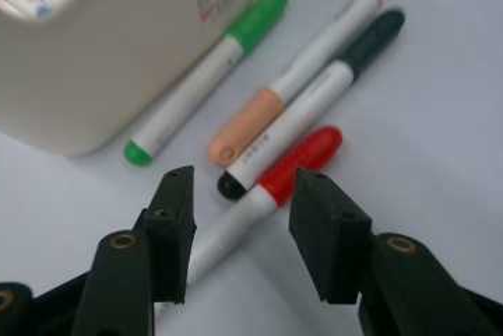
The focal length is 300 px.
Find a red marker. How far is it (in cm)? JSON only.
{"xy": [281, 182], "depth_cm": 14.2}
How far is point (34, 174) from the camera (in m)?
0.183
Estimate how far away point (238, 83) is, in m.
0.178
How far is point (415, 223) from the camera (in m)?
0.140
